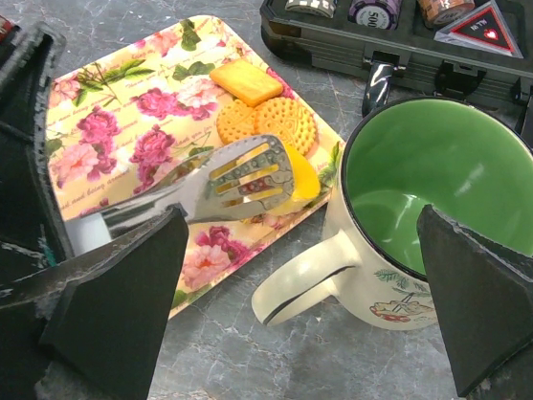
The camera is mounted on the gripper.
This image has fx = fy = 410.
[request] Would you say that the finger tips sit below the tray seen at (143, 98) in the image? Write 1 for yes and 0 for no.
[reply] 1
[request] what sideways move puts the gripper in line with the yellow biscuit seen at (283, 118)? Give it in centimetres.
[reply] Left by 1.5 centimetres
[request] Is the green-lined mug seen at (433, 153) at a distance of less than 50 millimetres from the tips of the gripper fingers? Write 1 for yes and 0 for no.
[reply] 0
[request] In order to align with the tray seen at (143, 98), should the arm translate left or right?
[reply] Left
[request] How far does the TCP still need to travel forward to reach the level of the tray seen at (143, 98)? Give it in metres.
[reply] 0.177 metres
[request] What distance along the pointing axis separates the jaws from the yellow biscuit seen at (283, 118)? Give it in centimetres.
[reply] 14.5 centimetres
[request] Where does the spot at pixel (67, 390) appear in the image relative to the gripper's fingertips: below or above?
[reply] Below
